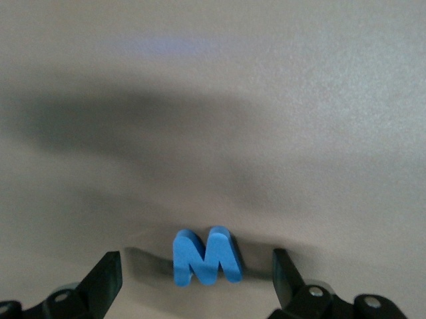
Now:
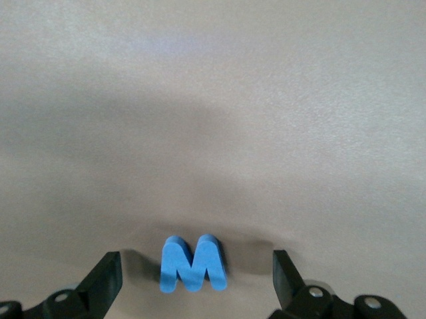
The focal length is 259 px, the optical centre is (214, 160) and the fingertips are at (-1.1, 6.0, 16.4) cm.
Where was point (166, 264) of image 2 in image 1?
[178, 259]
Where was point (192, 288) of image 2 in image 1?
[206, 281]
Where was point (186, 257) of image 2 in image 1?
[197, 251]
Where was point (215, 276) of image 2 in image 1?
[230, 269]
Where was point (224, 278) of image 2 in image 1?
[239, 270]
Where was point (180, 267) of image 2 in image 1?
[193, 261]
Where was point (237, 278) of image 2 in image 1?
[253, 270]
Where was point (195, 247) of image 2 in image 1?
[206, 240]
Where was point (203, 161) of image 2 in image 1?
[206, 151]
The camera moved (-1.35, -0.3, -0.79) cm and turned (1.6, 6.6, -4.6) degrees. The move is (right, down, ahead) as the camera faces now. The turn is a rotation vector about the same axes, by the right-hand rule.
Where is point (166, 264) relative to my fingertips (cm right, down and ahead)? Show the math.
Match in image 1: (178, 259)
Lens distortion: small
Corrected for the turn = (178, 259) rotated by (-1.6, -6.6, 4.6) degrees = (138, 265)
Shift in x = 138 − 166 = -28 px
Pixels from centre = 138 − 214 = -76 px
Depth = (focal length × move right − pixels from centre × move ahead) / shift = (259 × (-1.35) − (-76) × (-0.79)) / (-28) = (-349.65 − 60.04) / (-28) = -409.69 / (-28) = 14.6 cm
Right of the camera = (x − centre x) × depth / focal length = (166 − 214) × 14.6 / 259 = -2.7 cm
Down from the camera = (y − centre y) × depth / focal length = (264 − 160) × 14.6 / 259 = 5.9 cm
From the fingertips = (right, down, depth) − fingertips = (-2.7, 5.9, 14.6) − (-1.1, 6.0, 16.4) = (-1.6, -0.1, -1.8) cm
Would closing now pinch that exact spot? yes
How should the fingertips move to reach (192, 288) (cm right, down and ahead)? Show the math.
Match in image 1: (206, 281)
Lens distortion: small
Corrected for the turn = (206, 281) rotated by (-1.6, -6.6, 4.6) degrees = (165, 289)
Shift in x = 165 − 192 = -27 px
Pixels from centre = 165 − 214 = -49 px
Depth = (focal length × move right − pixels from centre × move ahead) / shift = (259 × (-1.35) − (-49) × (-0.79)) / (-27) = (-349.65 − 38.71) / (-27) = -388.36 / (-27) = 14.4 cm
Right of the camera = (x − centre x) × depth / focal length = (192 − 214) × 14.4 / 259 = -1.2 cm
Down from the camera = (y − centre y) × depth / focal length = (288 − 160) × 14.4 / 259 = 7.1 cm
From the fingertips = (right, down, depth) − fingertips = (-1.2, 7.1, 14.4) − (-1.1, 6.0, 16.4) = (-0.1, 1.1, -2.0) cm
Would closing now pinch that exact spot? yes
